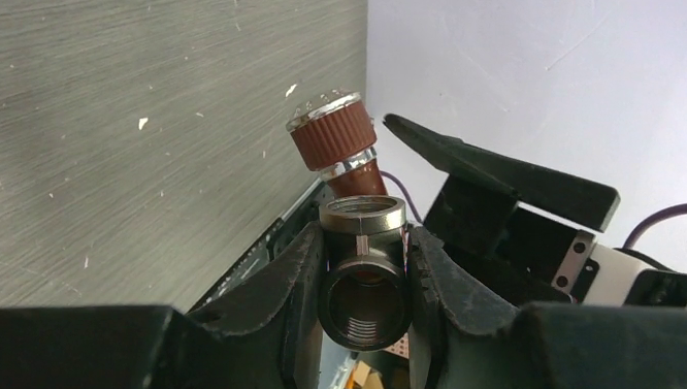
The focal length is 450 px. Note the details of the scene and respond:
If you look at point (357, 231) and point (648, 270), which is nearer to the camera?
point (357, 231)

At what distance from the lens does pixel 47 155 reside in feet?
0.899

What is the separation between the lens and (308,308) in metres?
0.098

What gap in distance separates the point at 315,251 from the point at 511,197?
0.167 metres

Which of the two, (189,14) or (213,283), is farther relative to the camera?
(213,283)

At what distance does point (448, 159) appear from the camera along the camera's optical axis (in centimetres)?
23.2

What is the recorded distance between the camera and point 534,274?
0.243 m

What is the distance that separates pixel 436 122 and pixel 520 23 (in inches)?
8.53

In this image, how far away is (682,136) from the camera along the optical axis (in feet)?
2.202

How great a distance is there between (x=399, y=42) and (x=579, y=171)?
38.8cm

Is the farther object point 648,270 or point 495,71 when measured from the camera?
point 495,71

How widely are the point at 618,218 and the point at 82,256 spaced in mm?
814

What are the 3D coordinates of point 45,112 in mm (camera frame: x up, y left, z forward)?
(48, 173, 267)

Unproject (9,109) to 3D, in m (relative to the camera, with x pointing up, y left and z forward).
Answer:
(0.046, 0.181, 0.249)

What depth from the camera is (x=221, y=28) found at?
397 mm

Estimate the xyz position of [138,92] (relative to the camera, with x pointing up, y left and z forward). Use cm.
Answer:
(7.4, 14.8, 32.8)

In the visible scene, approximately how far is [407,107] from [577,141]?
0.299m

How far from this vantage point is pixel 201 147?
0.405 m

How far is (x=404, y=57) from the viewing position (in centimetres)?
76.9

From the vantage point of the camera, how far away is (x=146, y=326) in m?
0.036

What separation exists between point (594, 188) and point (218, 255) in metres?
0.361

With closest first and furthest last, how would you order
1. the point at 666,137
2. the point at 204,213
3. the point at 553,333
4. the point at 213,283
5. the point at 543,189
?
1. the point at 553,333
2. the point at 543,189
3. the point at 204,213
4. the point at 213,283
5. the point at 666,137

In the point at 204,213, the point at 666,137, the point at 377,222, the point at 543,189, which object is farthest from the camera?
the point at 666,137
